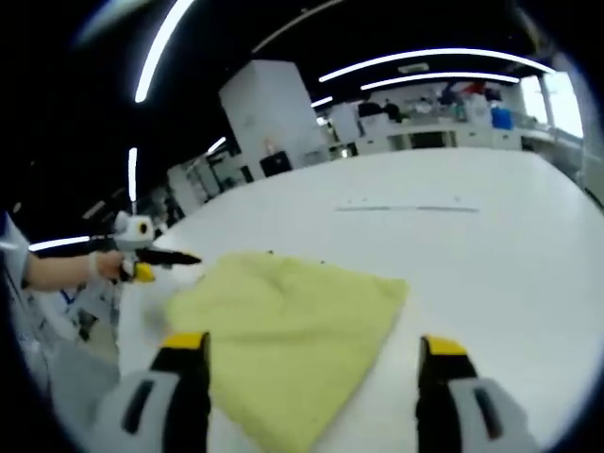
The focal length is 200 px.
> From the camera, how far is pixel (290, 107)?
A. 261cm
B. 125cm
A. 261cm
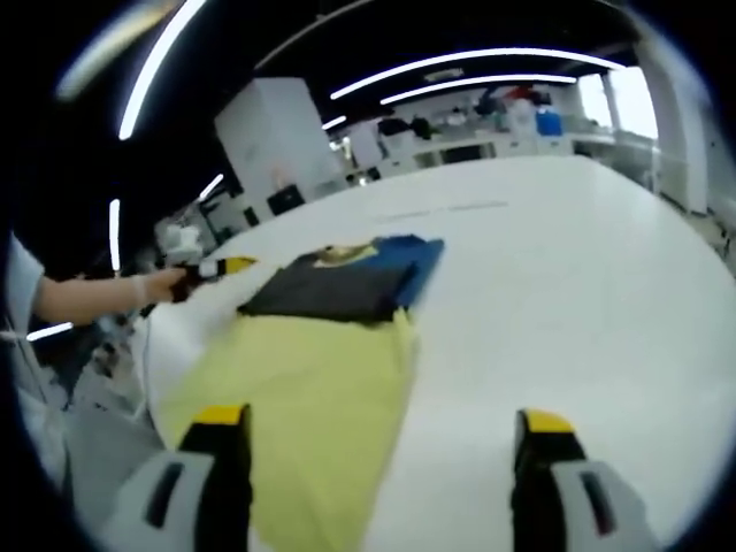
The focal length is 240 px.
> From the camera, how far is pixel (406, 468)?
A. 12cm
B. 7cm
A. 12cm
